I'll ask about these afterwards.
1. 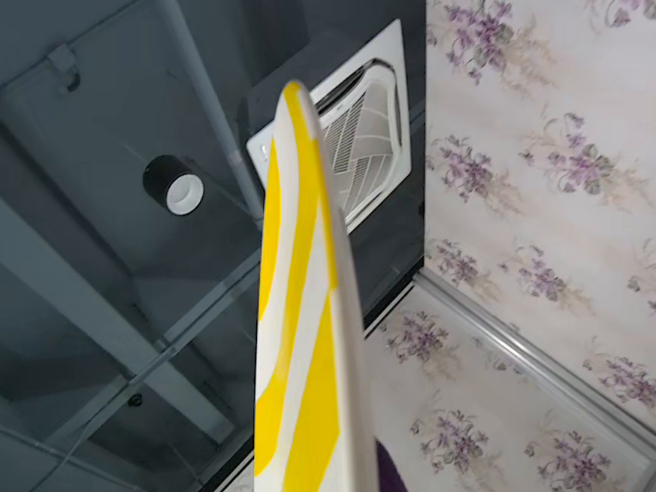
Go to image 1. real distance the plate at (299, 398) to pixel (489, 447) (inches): 33.5
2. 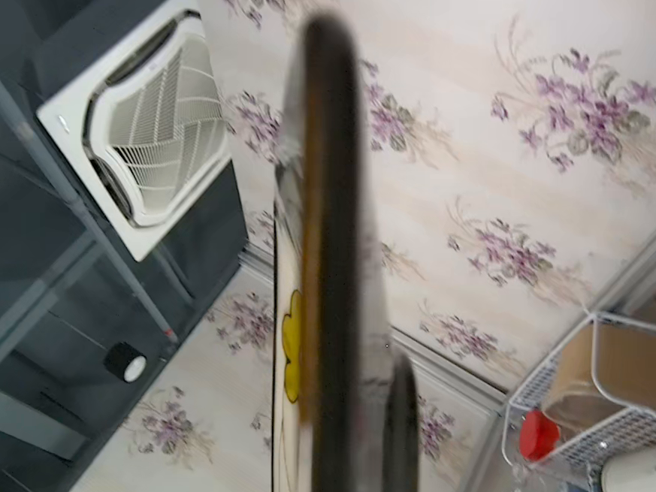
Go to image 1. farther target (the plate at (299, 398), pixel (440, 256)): pixel (440, 256)
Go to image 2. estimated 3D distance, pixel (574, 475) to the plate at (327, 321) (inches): 27.0
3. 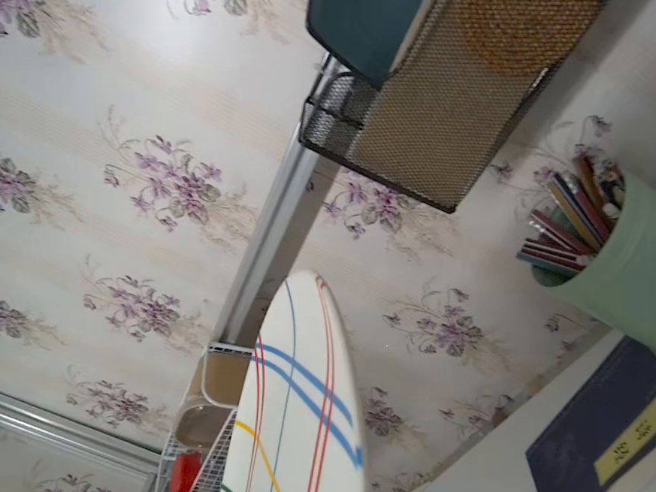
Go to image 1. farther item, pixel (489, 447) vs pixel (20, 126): pixel (20, 126)
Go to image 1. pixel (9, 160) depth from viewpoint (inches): 91.5
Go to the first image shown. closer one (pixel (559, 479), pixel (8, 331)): pixel (559, 479)
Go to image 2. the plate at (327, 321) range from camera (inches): 2.3
